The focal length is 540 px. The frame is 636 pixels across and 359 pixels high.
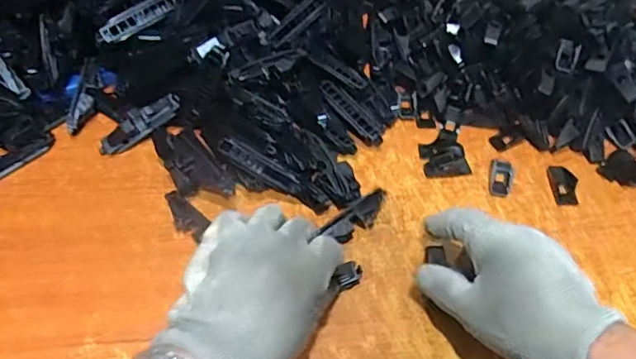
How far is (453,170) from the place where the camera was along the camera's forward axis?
1.582 ft

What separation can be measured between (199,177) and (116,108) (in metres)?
0.135

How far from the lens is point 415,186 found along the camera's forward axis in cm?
47.2

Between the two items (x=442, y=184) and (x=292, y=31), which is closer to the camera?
(x=442, y=184)

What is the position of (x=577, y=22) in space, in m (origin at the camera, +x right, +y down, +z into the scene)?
(0.249, -0.150, 0.514)

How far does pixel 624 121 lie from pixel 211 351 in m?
0.424

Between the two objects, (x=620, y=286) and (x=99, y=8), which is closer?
(x=620, y=286)

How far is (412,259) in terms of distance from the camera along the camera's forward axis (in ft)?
1.402

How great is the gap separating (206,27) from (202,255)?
260mm

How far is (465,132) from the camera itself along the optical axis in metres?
0.514

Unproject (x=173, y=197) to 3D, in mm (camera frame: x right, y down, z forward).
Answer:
(-119, 15, 444)

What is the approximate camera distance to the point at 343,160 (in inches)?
19.43

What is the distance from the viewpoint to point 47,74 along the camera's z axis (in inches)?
19.59

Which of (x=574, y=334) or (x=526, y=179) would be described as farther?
(x=526, y=179)

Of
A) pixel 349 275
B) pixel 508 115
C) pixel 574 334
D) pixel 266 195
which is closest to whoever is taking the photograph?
pixel 574 334

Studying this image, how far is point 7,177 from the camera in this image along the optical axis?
464mm

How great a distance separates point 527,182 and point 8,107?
0.470 meters

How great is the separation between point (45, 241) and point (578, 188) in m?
0.450

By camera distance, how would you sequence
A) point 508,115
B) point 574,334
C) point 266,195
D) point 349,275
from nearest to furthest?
1. point 574,334
2. point 349,275
3. point 266,195
4. point 508,115

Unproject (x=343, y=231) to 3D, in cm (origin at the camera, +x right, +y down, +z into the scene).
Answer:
(2.0, 4.1, 42.8)

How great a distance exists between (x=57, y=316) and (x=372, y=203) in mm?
253

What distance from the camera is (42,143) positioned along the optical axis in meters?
0.483

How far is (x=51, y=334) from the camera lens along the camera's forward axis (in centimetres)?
37.8
